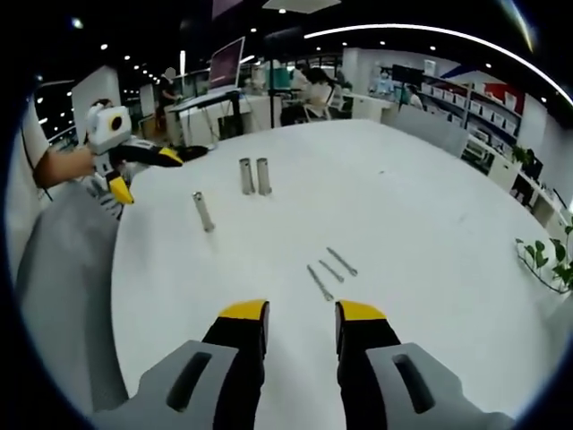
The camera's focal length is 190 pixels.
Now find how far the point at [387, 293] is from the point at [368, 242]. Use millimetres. It comes to 81 mm.
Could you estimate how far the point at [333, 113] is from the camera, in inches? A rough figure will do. Its depth is about 128 in.
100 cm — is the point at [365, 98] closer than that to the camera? no
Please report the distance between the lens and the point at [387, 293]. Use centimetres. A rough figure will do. Approximately 19 cm.
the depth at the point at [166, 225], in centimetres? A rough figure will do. It's about 27 cm away.
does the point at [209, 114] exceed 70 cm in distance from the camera yes
